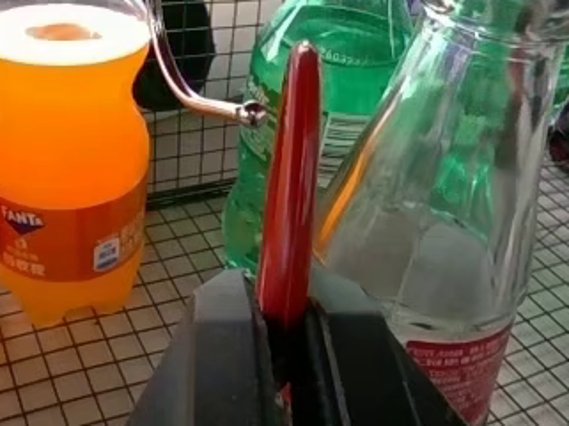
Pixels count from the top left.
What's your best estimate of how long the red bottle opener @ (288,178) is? Roughly 0.033 m
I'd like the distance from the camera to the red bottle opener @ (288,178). Roughly 0.079 m
